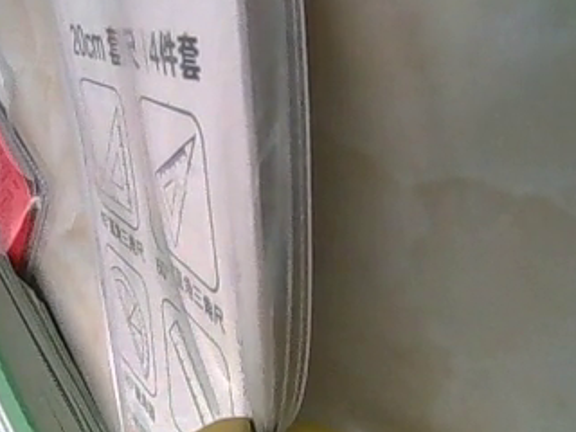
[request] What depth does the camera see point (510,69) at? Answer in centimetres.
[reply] 6.6 cm.
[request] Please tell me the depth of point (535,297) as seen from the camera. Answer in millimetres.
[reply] 72 mm.
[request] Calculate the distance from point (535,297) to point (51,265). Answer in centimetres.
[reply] 13.6 cm.
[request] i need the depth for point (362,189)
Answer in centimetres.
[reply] 8.6 cm.
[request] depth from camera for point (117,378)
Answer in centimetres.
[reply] 15.5 cm.
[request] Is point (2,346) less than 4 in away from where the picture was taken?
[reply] No.
